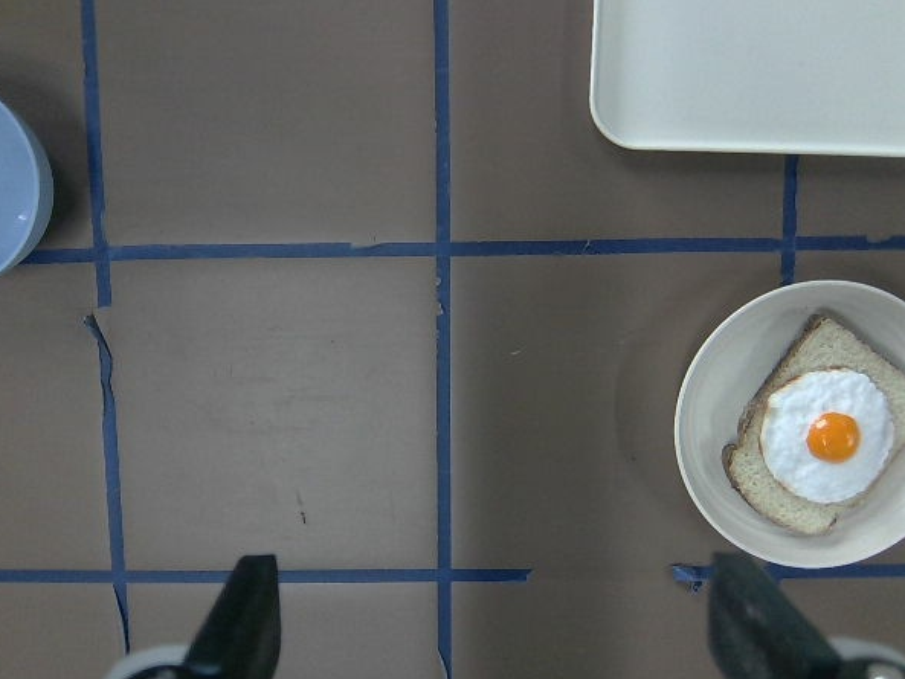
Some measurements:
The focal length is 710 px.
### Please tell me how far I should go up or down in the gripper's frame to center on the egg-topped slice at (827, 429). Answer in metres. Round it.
Shift 0.05 m down.

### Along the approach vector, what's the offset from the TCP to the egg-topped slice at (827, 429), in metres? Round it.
About 0.31 m along the axis.

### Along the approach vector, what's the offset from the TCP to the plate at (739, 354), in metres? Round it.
About 0.34 m along the axis.

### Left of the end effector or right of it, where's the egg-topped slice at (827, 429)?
Pretty sure it's right.

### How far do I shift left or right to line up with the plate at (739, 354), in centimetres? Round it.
Something like 20 cm to the right.

